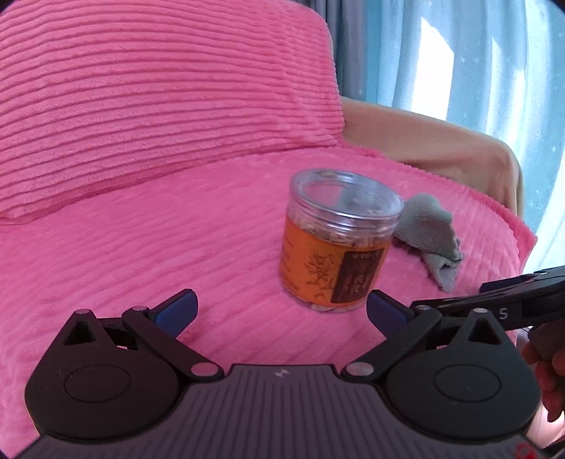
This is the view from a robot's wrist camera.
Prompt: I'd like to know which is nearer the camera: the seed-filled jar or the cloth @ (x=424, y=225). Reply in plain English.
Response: The seed-filled jar, it seems.

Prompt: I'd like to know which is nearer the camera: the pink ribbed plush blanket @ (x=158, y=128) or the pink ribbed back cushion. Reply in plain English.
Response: The pink ribbed back cushion, it seems.

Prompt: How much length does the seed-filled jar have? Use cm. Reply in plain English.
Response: around 11.5 centimeters

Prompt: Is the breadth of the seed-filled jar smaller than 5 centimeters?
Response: no

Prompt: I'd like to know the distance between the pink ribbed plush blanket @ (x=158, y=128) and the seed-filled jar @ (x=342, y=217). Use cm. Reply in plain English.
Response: Looks like 35.2 centimeters.

